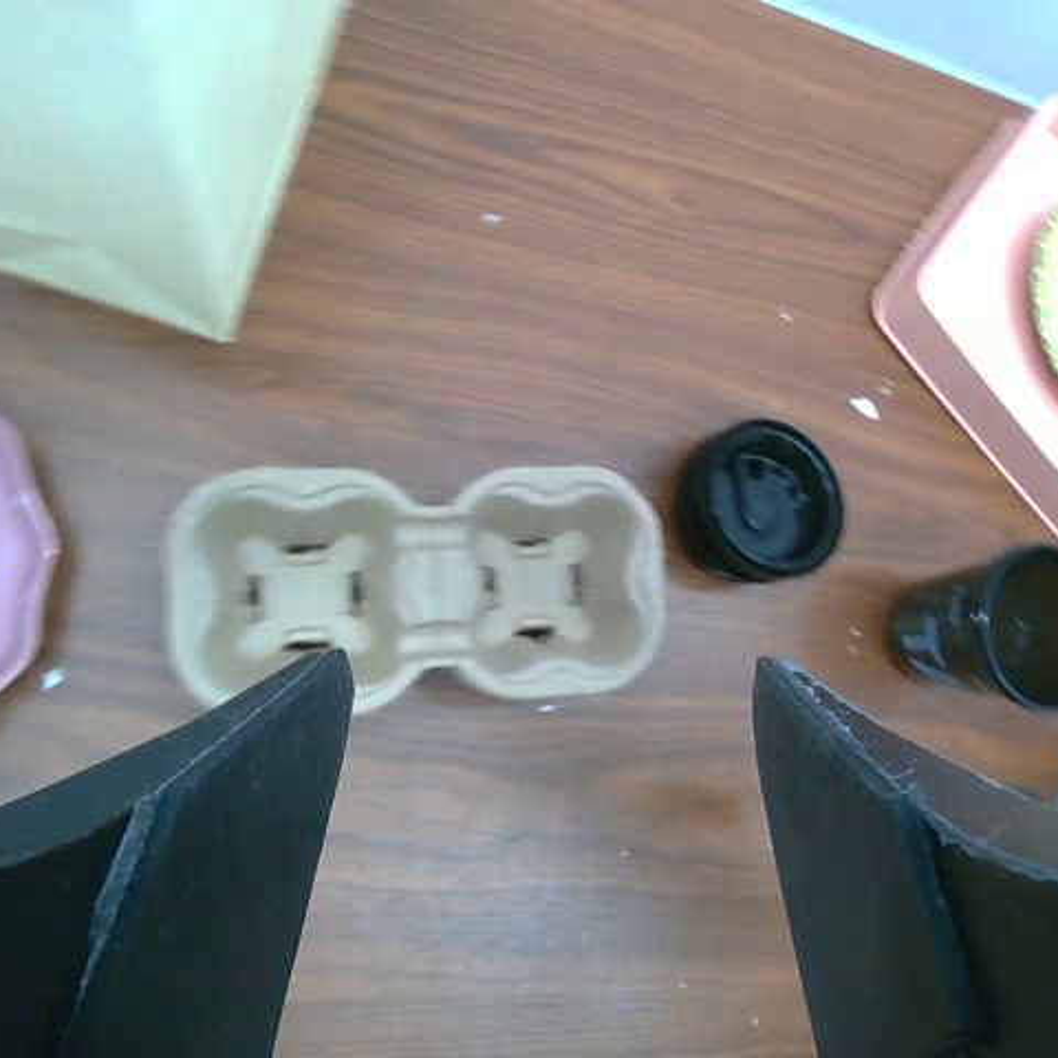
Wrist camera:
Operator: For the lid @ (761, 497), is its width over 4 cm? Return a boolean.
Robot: True
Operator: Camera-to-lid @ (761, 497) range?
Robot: About 48.7 cm
